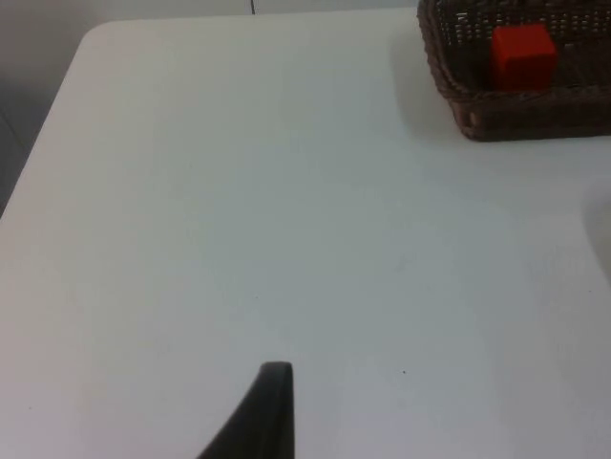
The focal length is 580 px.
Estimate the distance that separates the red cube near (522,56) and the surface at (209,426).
42.6 cm
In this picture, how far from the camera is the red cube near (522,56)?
55.0 cm
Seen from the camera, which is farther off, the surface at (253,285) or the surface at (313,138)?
the surface at (313,138)
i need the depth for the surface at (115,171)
58.1 cm
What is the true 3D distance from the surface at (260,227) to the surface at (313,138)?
12.7 cm
